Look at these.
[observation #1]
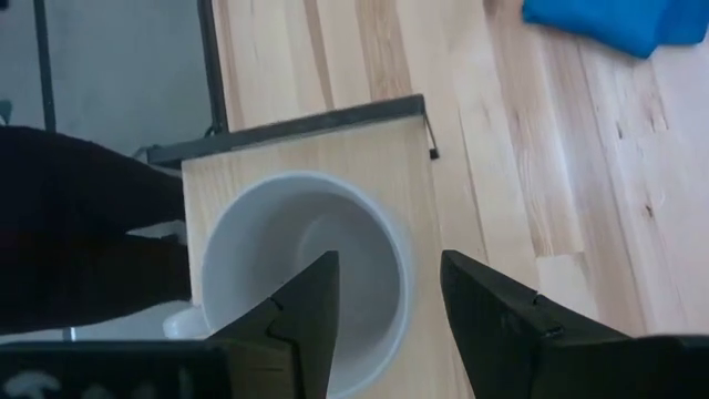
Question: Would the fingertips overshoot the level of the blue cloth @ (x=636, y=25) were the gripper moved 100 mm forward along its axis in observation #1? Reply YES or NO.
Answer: NO

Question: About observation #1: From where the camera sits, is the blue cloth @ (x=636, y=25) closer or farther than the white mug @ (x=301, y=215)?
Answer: farther

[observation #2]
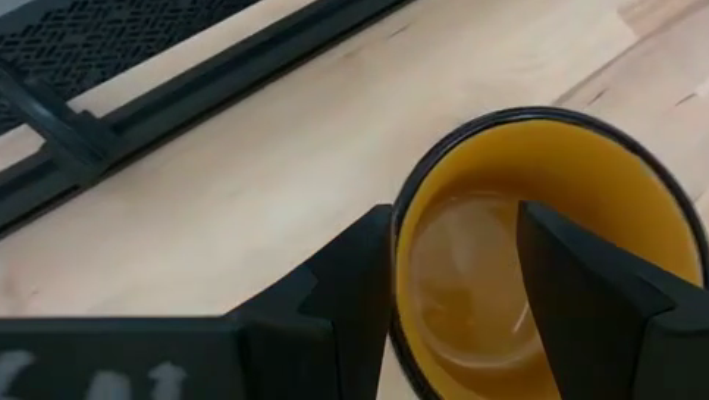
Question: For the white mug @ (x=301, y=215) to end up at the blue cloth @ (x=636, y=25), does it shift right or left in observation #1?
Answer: right

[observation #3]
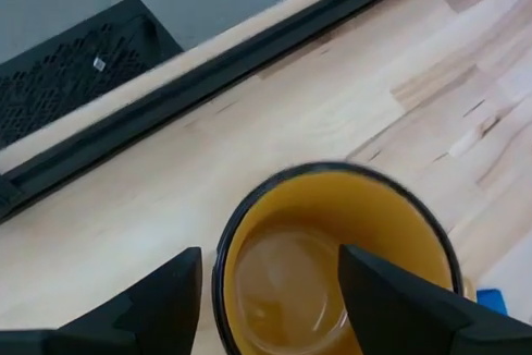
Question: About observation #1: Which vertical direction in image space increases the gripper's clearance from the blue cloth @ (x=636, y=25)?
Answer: down

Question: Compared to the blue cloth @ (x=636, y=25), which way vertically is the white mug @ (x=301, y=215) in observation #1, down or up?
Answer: down

